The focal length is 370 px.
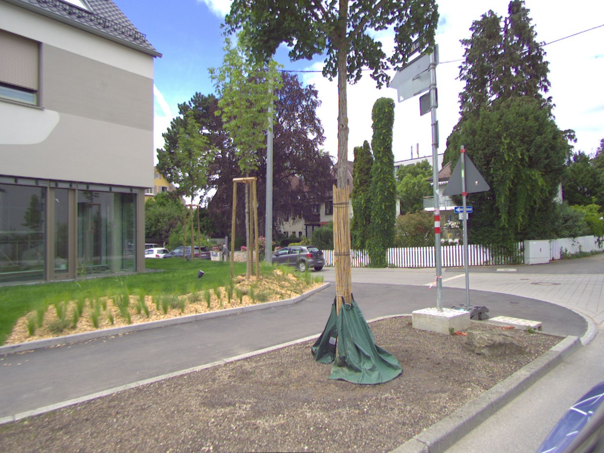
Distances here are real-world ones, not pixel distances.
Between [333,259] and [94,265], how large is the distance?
553 inches

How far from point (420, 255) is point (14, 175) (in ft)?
57.7

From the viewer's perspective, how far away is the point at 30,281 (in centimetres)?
941

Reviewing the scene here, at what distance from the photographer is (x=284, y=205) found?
119 ft

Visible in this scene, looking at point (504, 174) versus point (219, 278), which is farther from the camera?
point (504, 174)

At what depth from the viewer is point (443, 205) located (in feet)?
127

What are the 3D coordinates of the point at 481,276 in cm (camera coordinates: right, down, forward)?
(693, 186, 1495)

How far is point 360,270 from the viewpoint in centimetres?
1967

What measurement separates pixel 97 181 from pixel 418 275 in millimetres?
12557

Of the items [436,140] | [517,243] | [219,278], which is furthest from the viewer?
[517,243]

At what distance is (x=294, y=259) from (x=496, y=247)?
1020 centimetres

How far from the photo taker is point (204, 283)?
7.91 meters

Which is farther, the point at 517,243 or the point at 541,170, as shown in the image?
the point at 517,243

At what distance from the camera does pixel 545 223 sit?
63.3ft

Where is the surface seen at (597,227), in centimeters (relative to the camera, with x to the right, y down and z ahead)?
(1755, 7, 2336)

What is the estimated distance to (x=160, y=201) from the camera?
178 ft

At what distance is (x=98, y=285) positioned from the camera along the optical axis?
7911 mm

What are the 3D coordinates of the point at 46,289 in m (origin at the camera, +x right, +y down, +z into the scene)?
(-5.23, 1.25, 7.42)

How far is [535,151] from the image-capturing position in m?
17.4

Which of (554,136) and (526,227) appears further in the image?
(526,227)

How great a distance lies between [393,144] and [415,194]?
4023 cm

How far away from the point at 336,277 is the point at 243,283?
8.46m

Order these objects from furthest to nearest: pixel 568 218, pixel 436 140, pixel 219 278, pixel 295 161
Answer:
1. pixel 295 161
2. pixel 568 218
3. pixel 219 278
4. pixel 436 140
